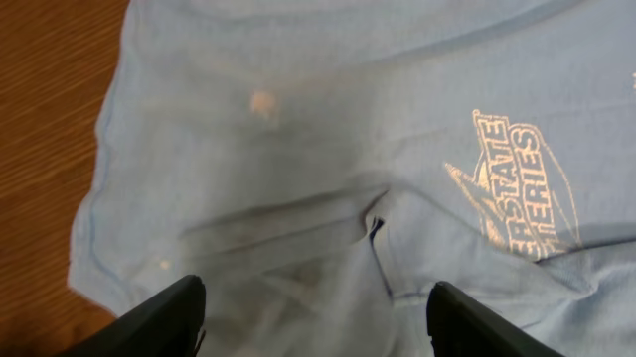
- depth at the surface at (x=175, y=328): 7.7 cm
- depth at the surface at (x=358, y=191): 18.6 cm
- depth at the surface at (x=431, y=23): 18.1 cm
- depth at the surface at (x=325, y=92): 18.6 cm
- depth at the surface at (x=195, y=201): 19.3 cm
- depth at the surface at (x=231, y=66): 18.9 cm
